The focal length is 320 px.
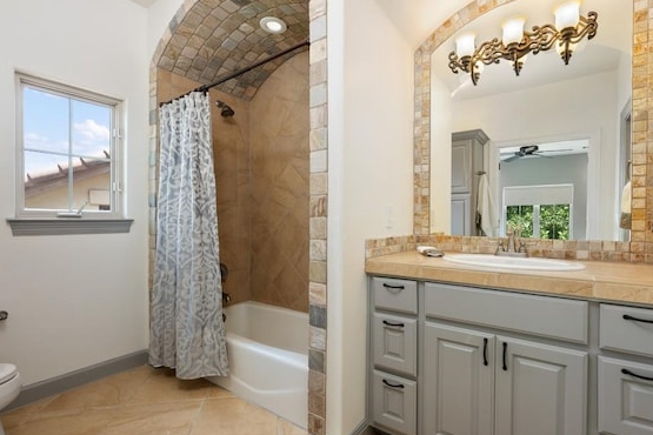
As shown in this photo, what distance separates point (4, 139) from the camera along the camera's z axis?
1942mm

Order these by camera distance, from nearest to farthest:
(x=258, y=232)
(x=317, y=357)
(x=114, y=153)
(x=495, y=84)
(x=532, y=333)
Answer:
1. (x=532, y=333)
2. (x=317, y=357)
3. (x=495, y=84)
4. (x=114, y=153)
5. (x=258, y=232)

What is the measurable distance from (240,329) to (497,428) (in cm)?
226

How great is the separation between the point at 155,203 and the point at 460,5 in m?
2.49

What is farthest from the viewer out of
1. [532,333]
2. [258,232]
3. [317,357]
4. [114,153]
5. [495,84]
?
[258,232]

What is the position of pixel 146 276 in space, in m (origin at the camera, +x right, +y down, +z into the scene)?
(-1.39, 0.46, 2.57)

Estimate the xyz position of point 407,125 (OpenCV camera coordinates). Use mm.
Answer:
(527, -595, 2073)

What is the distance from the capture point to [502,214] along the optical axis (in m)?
1.87

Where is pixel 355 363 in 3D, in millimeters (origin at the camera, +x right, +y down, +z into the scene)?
(149, 727, 1594)

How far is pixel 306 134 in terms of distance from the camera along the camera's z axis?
2.76 meters

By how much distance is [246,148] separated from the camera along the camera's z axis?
3142mm

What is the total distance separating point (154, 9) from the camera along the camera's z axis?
99.9 inches

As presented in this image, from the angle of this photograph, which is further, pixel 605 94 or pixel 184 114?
pixel 184 114

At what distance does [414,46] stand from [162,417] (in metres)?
2.75

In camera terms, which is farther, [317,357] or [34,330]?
[34,330]

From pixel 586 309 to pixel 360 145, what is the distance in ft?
3.73

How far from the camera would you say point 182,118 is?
2254mm

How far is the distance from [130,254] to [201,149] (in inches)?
39.6

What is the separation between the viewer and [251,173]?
3.16m

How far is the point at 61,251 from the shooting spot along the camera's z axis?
7.10 ft

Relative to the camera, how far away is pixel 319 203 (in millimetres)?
1549

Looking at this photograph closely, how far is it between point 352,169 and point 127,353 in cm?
224

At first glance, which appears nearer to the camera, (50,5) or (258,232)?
(50,5)
